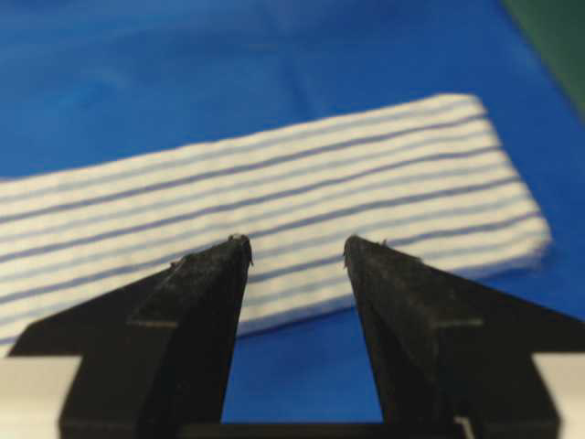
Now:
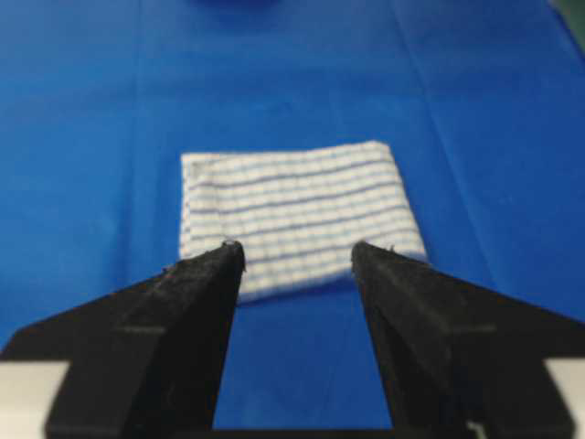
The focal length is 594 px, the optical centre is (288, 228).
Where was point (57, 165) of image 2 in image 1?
out of view
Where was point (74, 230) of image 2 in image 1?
out of view
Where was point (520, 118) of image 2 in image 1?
[417, 76]
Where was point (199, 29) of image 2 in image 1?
out of view
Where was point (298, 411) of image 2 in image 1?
out of view
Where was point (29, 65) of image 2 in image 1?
out of view
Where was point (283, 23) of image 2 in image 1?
out of view
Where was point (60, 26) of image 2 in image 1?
out of view
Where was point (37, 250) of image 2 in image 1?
out of view
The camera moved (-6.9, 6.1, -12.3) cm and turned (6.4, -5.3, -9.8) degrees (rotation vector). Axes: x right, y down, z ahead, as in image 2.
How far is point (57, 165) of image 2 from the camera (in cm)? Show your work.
Same point in image 1: out of view, so can't triangulate
Depth by eye ≈ 51.0 cm
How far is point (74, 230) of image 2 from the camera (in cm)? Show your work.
Same point in image 1: out of view, so can't triangulate
Depth by eye ≈ 46.6 cm
